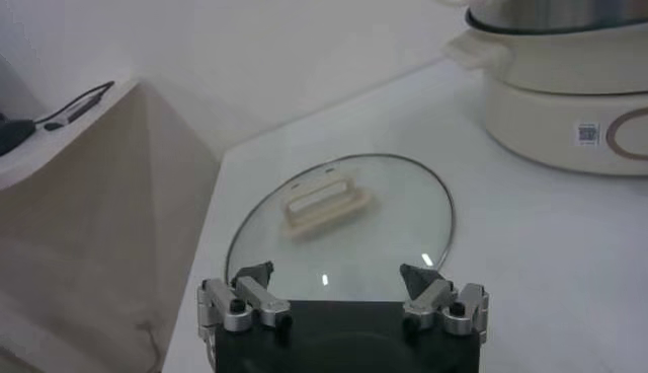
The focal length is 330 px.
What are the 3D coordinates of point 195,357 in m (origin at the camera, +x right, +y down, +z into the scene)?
(-0.131, 0.170, 0.333)

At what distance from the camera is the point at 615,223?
28.4 cm

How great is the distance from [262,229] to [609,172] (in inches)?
15.07

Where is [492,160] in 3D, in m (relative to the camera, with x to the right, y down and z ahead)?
(0.199, -0.033, 0.395)

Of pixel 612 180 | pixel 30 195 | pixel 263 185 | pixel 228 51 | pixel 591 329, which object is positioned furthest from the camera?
pixel 30 195

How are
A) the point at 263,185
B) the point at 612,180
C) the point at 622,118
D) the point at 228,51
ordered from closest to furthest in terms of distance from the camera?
the point at 622,118
the point at 612,180
the point at 263,185
the point at 228,51

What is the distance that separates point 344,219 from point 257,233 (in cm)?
12.3

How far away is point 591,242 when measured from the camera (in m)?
0.28

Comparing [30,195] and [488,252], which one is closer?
[488,252]

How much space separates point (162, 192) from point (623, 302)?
79.9cm

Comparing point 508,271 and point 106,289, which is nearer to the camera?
point 508,271

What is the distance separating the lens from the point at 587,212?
30.0cm

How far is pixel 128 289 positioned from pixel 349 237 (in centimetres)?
82.5

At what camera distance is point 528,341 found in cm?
24.4

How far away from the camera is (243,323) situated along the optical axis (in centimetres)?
14.4

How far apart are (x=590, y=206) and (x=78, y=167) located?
2.879 feet

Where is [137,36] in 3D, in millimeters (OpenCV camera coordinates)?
(-336, -269, 588)

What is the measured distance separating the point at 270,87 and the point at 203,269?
1.267ft

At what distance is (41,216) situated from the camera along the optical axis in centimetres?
76.3

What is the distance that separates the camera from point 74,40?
0.58 meters

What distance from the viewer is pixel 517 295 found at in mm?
269

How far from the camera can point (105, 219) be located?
788 mm

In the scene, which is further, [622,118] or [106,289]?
[106,289]
